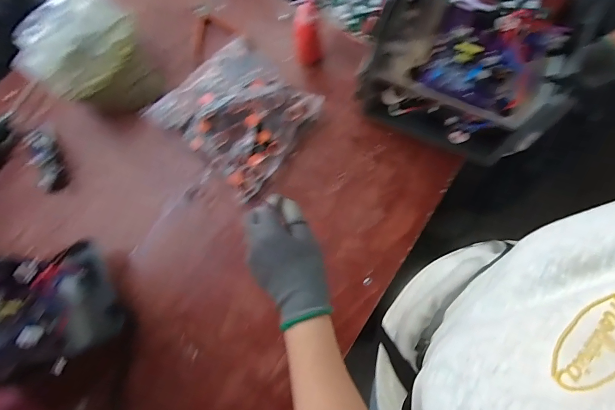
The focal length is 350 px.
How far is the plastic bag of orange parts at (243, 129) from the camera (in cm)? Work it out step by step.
Edge pixels: (191, 72), (287, 156)
Real size ≈ 21.4 cm
Apparent size = √((287 - 191)² + (156 - 72)²) = 128 px
Distance from the camera = focal length × real size / apparent size = 350 × 21.4 / 128 = 58.5 cm
